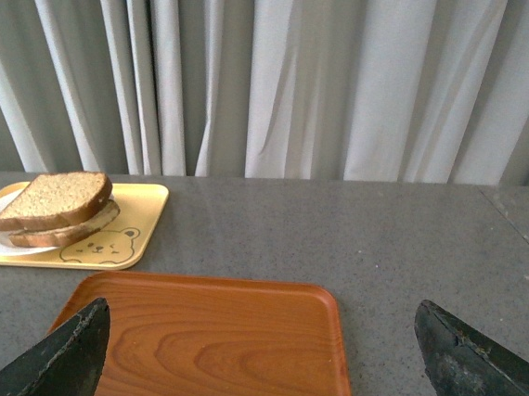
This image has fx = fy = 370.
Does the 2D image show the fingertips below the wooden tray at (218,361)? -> no
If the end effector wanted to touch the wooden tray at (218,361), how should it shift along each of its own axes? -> left 0.9 in; down 8.9 in; forward 6.8 in
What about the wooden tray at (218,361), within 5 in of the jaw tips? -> no
